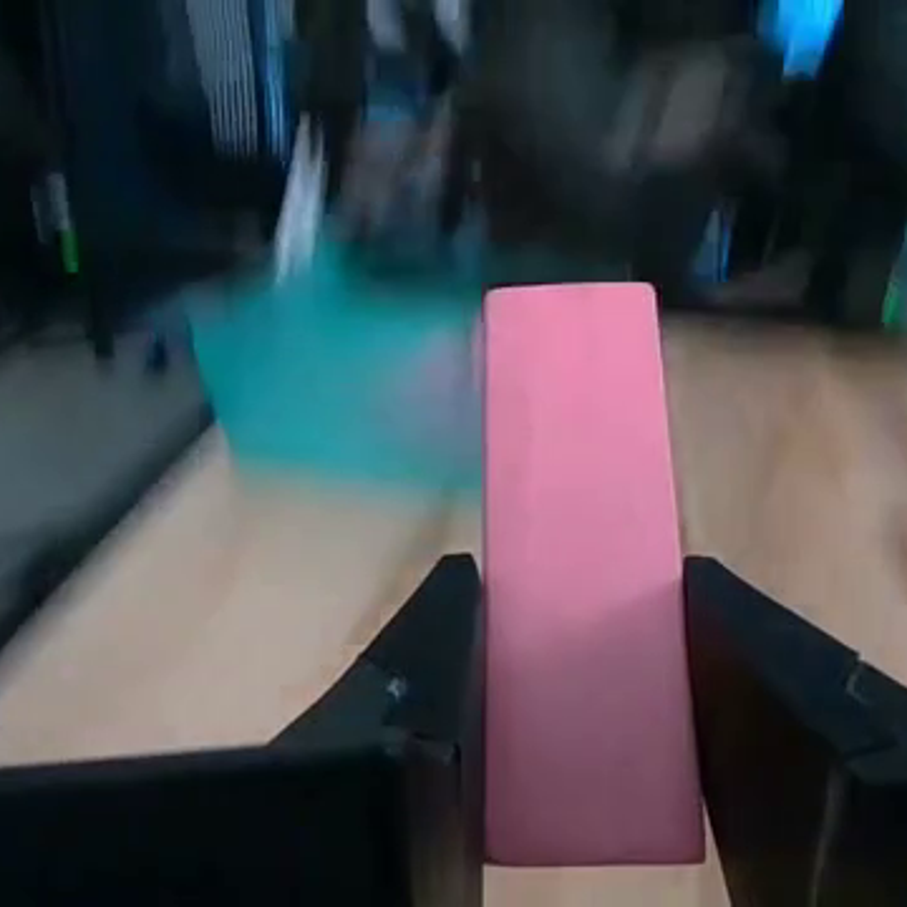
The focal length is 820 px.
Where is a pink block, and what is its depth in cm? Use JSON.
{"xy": [590, 731], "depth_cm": 8.8}
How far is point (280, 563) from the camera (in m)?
0.310
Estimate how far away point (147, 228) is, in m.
2.371
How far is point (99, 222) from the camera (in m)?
2.288
